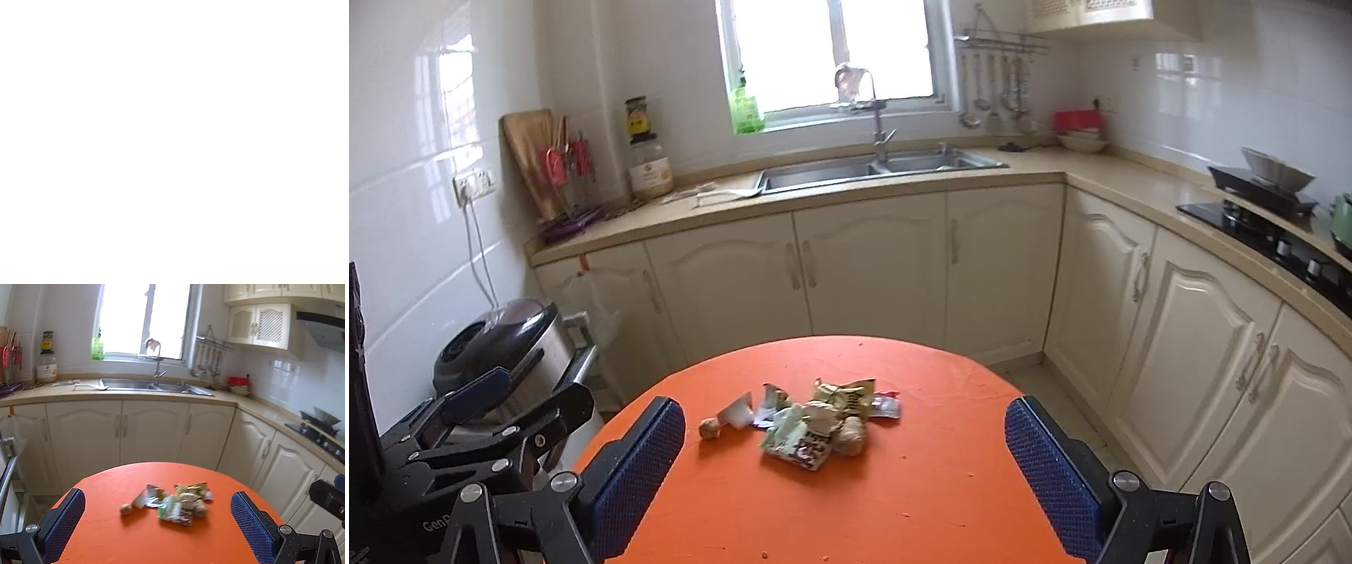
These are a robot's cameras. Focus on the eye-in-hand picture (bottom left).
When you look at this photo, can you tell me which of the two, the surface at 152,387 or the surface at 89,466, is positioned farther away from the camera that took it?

The surface at 152,387

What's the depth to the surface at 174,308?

1.78 m

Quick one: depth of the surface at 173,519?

0.36 m

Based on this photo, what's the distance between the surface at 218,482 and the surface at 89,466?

1.12 m

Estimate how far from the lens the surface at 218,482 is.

0.53 m

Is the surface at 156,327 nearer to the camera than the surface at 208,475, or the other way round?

The surface at 208,475

